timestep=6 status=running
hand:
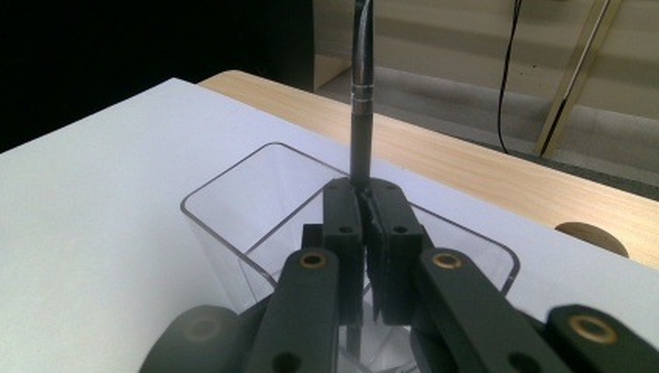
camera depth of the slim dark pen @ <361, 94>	8.3 cm
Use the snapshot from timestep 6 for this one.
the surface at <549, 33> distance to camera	107.6 cm
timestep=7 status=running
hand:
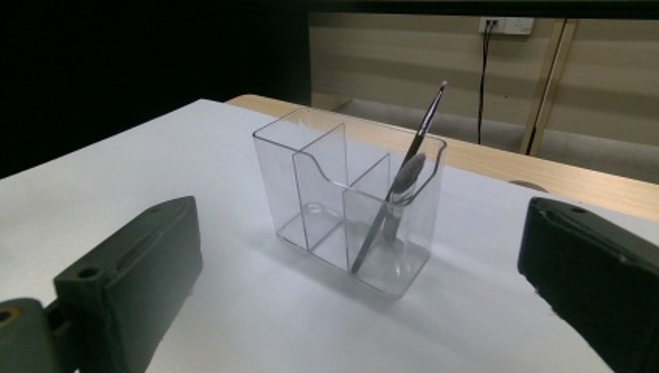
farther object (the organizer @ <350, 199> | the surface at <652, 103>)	The surface at <652, 103>
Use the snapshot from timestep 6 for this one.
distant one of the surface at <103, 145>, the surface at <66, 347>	The surface at <103, 145>
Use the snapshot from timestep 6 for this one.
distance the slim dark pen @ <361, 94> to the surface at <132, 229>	26.5 cm
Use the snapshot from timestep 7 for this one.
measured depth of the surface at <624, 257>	6.1 cm
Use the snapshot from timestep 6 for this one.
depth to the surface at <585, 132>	129.8 cm
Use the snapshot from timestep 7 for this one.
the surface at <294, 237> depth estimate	28.5 cm
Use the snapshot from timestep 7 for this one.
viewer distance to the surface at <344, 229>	23.3 cm
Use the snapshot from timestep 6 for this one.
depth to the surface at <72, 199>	31.2 cm
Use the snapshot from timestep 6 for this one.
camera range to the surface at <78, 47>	66.6 cm
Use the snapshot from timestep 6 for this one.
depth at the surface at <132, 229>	27.8 cm
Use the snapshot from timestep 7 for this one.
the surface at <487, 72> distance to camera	129.9 cm
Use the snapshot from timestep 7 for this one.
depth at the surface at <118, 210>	35.4 cm
